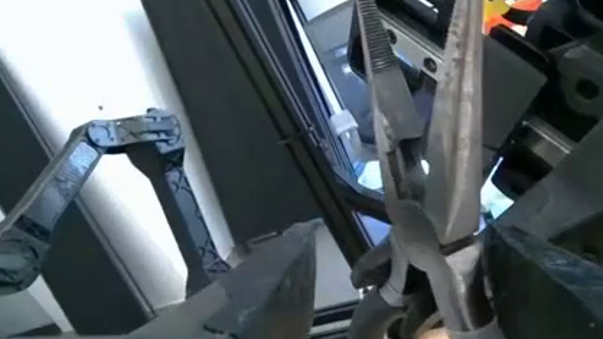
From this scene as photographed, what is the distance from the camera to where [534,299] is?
0.255 ft

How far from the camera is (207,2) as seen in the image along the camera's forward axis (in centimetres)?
49.1

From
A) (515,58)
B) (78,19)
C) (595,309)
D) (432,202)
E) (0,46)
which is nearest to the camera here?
(595,309)

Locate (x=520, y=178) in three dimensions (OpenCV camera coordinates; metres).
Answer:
(0.072, 0.003, 0.146)

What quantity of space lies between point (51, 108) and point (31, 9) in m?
0.477

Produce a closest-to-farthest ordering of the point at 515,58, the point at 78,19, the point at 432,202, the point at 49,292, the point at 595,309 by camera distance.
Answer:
the point at 595,309, the point at 432,202, the point at 515,58, the point at 78,19, the point at 49,292

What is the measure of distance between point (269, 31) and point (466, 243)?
2.506m

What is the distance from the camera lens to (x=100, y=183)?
2.547 m

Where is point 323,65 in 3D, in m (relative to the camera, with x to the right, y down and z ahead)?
(0.130, -0.569, 2.543)

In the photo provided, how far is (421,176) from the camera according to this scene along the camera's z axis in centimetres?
9.8

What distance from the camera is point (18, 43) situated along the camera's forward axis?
2.246 meters

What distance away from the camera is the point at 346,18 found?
229.4 centimetres

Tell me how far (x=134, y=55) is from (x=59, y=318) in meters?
1.718

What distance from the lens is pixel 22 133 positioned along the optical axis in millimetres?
2377

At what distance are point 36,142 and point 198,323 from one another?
2630mm

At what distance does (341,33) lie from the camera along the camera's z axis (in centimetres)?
235.9

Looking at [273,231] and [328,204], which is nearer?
[328,204]

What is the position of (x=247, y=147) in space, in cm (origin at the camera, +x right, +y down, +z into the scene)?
(-29.9, -12.6, 274.2)

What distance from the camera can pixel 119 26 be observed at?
2706 millimetres

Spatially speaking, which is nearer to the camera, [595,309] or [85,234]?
[595,309]

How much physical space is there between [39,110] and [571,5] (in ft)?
8.414

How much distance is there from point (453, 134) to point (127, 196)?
2637mm

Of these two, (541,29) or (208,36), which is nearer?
(541,29)
